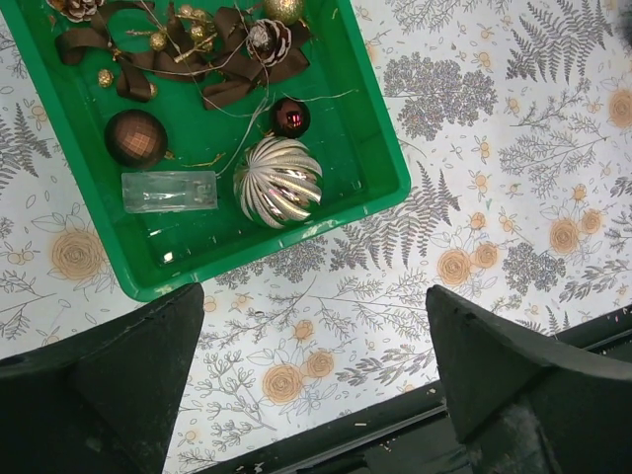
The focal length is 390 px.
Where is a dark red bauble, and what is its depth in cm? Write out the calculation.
Pixel: (290, 114)
Opposite edges: (272, 118), (310, 118)
Apparent size = 310 − 272 = 38 px
Actual size ≈ 3.4 cm
Distance from the camera = focal length × actual size ÷ apparent size = 390 × 3.4 ÷ 38 = 34.9 cm
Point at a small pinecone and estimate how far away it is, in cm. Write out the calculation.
Pixel: (269, 43)
Opposite edges: (250, 28), (287, 54)
Apparent size = √((287 − 250)² + (54 − 28)²) = 45 px
Actual size ≈ 3.6 cm
Distance from the camera = focal length × actual size ÷ apparent size = 390 × 3.6 ÷ 45 = 31.2 cm
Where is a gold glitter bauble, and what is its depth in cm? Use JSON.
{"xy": [106, 78], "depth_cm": 32.0}
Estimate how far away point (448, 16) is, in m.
0.40
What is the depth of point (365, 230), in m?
0.39
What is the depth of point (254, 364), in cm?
36.9
